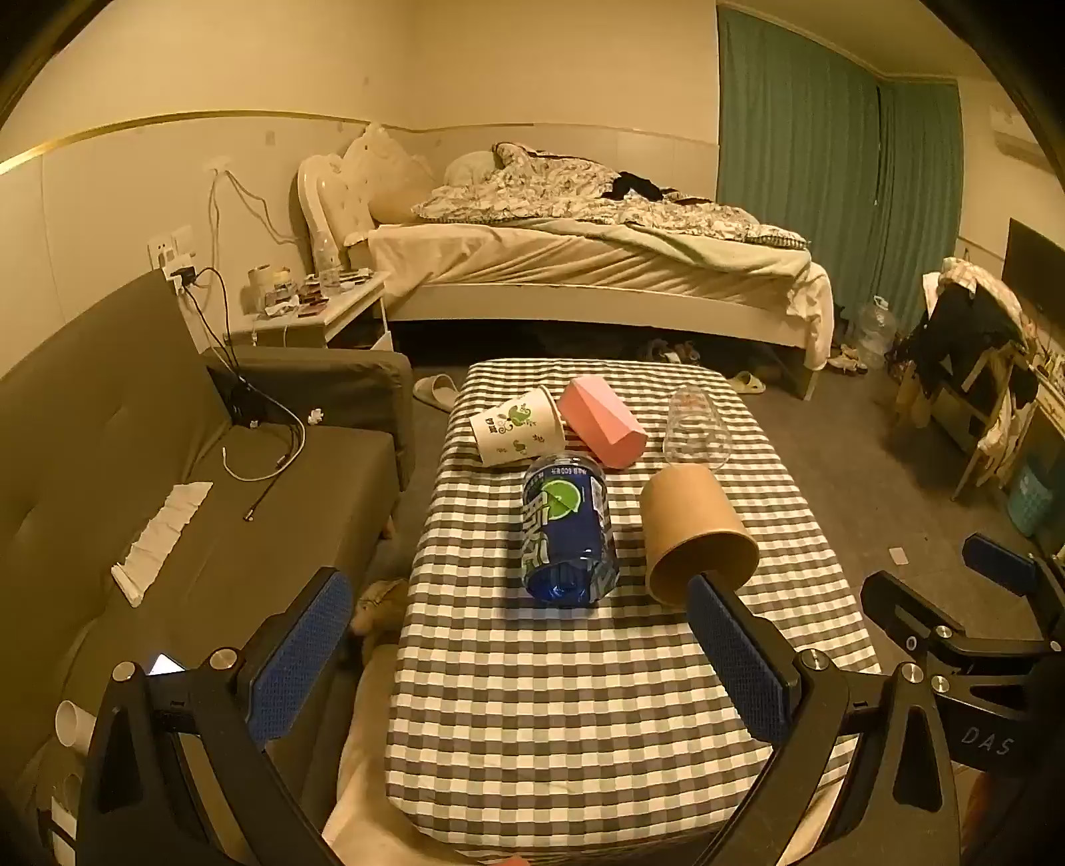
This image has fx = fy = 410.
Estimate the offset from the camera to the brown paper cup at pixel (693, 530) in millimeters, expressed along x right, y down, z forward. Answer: [112, 47, 242]
